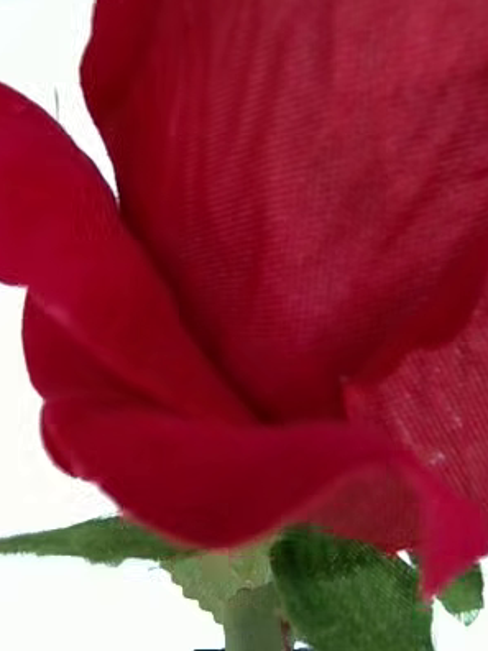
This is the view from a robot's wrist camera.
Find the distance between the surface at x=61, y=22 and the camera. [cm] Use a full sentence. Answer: The depth of the surface at x=61, y=22 is 19.0 cm.
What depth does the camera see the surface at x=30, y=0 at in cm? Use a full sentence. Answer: The distance from the camera to the surface at x=30, y=0 is 18.8 cm.
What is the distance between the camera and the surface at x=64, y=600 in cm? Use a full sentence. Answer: Relative to the camera, the surface at x=64, y=600 sits at a depth of 18.7 cm.
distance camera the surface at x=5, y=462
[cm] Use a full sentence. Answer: The surface at x=5, y=462 appears at a camera distance of 18.3 cm.
